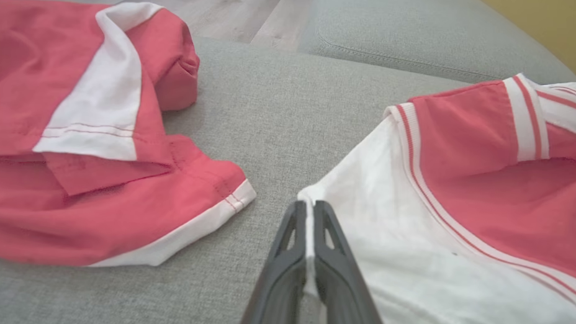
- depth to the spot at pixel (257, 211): 17 cm.
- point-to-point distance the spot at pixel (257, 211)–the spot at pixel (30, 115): 12 cm.
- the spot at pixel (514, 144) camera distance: 17 cm.
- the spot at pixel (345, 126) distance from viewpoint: 24 cm.
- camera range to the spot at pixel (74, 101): 17 cm.
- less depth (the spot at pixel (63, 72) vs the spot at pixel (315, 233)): The spot at pixel (315, 233).
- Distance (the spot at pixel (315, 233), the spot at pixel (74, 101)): 15 cm.
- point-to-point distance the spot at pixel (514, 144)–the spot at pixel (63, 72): 27 cm.
